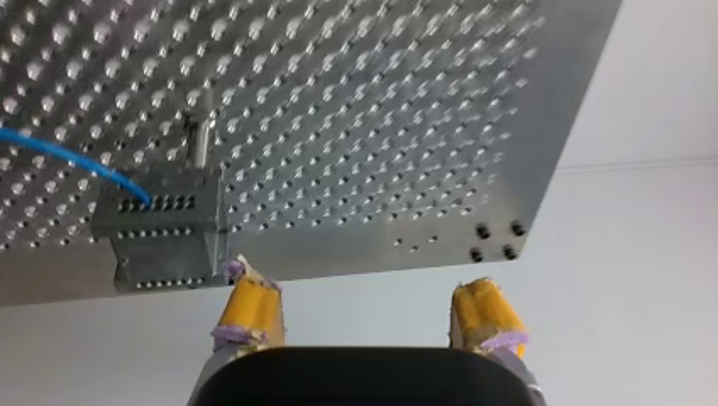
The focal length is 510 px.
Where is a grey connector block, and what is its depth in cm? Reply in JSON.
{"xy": [165, 234], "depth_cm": 19.6}
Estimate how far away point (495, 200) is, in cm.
40.2
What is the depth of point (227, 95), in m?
0.31
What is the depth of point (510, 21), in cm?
29.7
